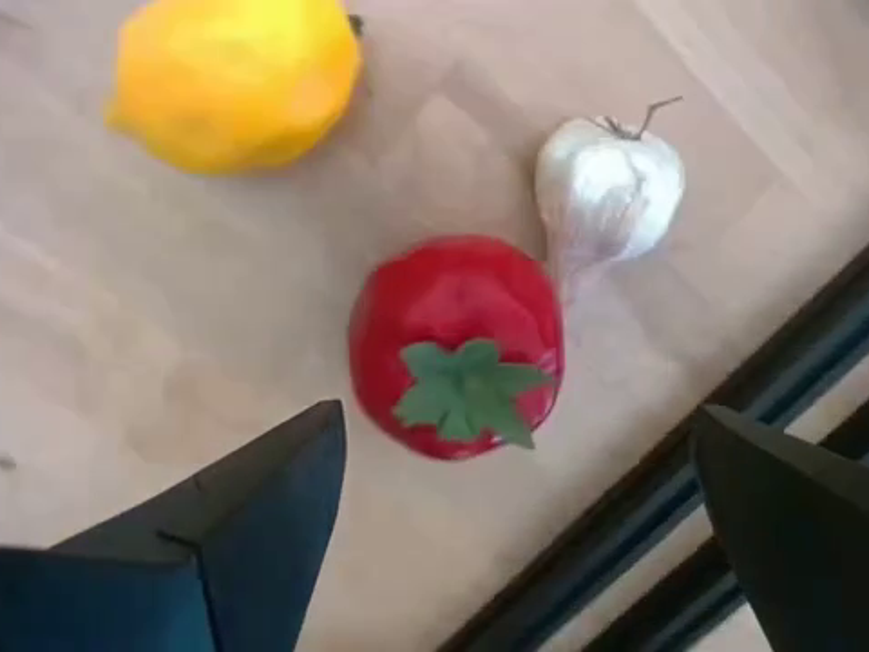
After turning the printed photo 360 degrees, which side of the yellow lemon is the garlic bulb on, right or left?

right

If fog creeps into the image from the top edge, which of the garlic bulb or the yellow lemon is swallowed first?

the yellow lemon

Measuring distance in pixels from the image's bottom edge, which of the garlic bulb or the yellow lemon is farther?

the yellow lemon

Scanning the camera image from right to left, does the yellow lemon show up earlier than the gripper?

no

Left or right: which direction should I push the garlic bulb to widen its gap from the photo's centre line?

right

